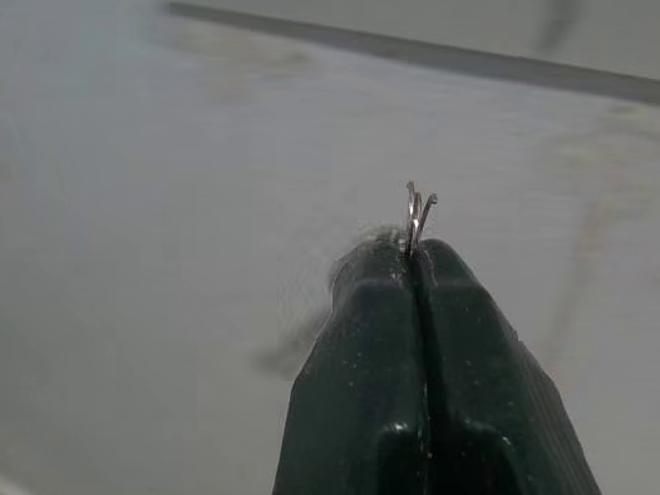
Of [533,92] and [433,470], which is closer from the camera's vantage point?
[433,470]

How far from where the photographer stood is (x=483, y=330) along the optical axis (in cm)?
6.8

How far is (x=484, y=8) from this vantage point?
22.7 centimetres

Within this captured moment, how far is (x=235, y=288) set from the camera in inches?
15.28

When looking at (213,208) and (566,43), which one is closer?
(566,43)

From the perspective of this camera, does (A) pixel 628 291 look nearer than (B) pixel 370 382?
No

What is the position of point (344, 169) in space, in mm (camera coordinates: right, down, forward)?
(9, -46, 302)

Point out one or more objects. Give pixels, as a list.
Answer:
- key ring [418, 208]

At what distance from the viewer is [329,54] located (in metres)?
0.275

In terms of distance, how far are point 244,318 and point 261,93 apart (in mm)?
175

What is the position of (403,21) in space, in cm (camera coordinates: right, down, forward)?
(3.7, -11.3, 24.8)

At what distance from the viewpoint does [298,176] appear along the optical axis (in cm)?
32.0

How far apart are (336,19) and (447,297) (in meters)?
0.230

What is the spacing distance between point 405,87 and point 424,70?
0.044 ft

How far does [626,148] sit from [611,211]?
32 mm

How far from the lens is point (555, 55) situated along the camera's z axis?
0.223m

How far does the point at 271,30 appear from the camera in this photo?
0.285 meters

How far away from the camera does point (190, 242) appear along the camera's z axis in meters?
0.390
